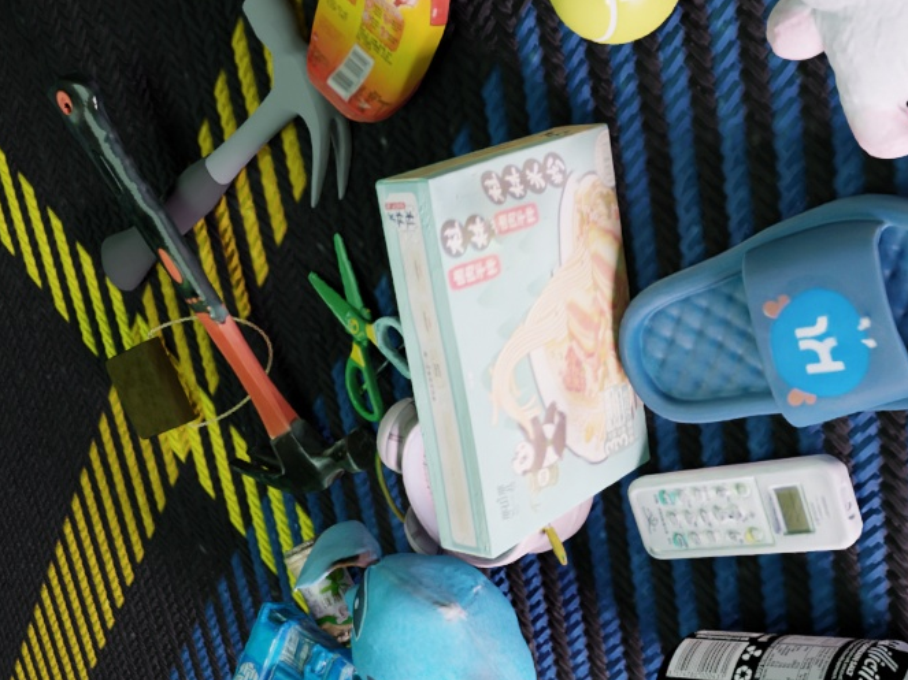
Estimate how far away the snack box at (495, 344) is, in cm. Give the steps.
Edges: (454, 158), (520, 554)
Physical size ~ 21.1 cm
Size in pixels = sqrt((520 - 454)**2 + (554 - 158)**2) = 401 px
Focal length ~ 1260 px
Distance from the camera = focal length * physical size / size in pixels = 1260 * 21.1 / 401 = 66.3 cm
